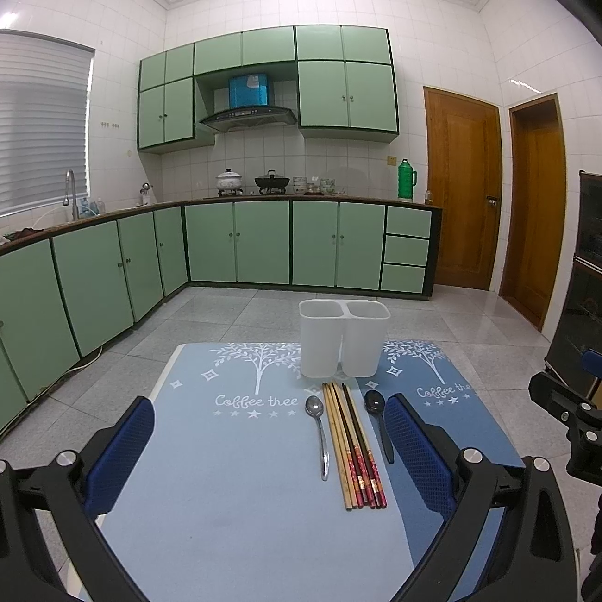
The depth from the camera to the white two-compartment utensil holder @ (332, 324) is 43.9 cm.
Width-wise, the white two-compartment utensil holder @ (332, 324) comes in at 14.4 cm.
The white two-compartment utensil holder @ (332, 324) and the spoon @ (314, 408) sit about 13.3 cm from each other.
